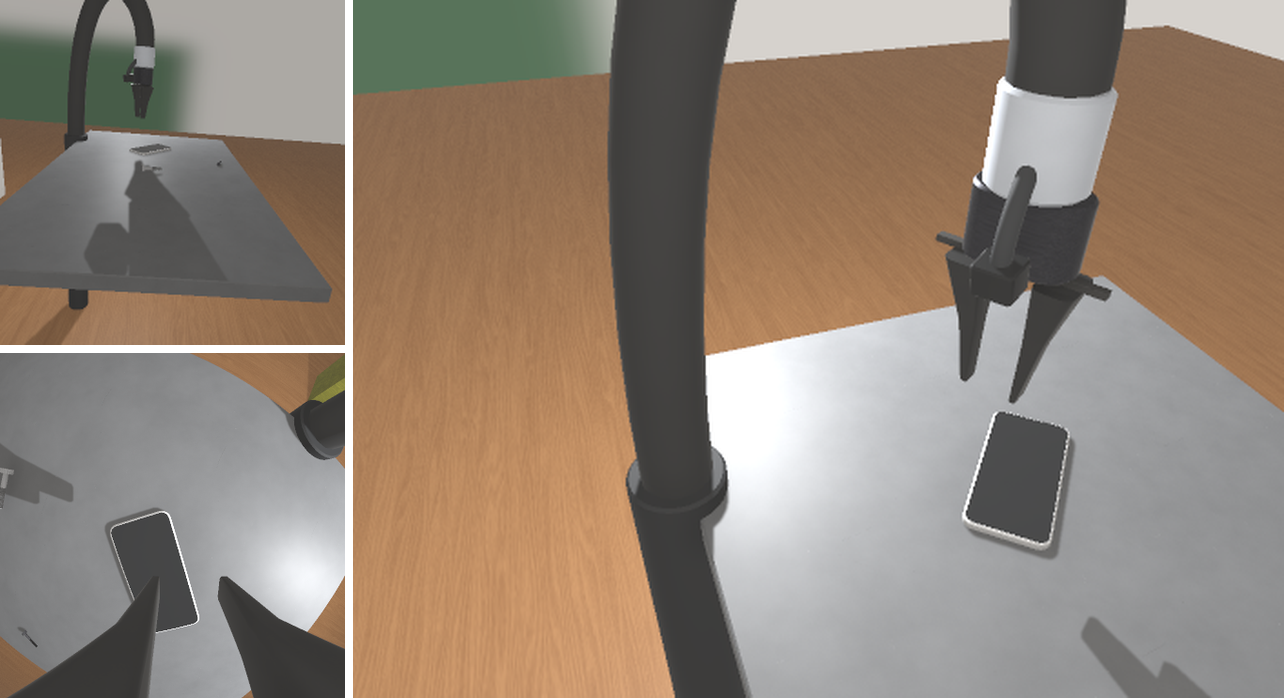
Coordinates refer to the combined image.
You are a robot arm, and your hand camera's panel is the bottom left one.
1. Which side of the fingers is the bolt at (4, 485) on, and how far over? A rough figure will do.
Approximately 25 centimeters left.
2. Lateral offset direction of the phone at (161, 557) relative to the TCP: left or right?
Should be left.
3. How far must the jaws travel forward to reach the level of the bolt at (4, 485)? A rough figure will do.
Looks like 10 centimeters.
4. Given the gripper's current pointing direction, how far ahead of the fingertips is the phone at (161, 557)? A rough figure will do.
Roughly 11 centimeters.
